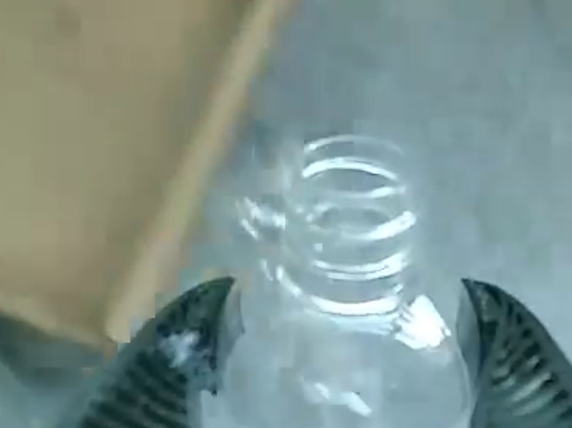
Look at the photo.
Operator: From the camera, how far is the spot at pixel <334, 120> in cm?
Robot: approx. 26.7 cm
Operator: Find the real distance, not the image one, between the spot at pixel <27, 129> and the spot at pixel <231, 144>. [cm]
Robot: approx. 7.0 cm
Operator: Camera-to-spot at pixel <272, 131> range in cm?
Robot: approx. 26.4 cm
Operator: Give the depth of the spot at pixel <27, 129> relative to the camera. [cm]
Robot: approx. 25.6 cm
Operator: Determine whether the spot at pixel <138, 183> is positioned at a distance of less than 30 cm from the camera. Reply YES or NO.
Robot: YES
Operator: what depth is the spot at pixel <242, 87> at
[cm]
Robot: approx. 22.5 cm
Operator: Is it the spot at pixel <216, 363> or the spot at pixel <231, 144> that's closer to the camera?
Robot: the spot at pixel <216, 363>
Operator: distance between the spot at pixel <272, 131> and the spot at pixel <216, 363> in cm?
Robot: approx. 16.4 cm
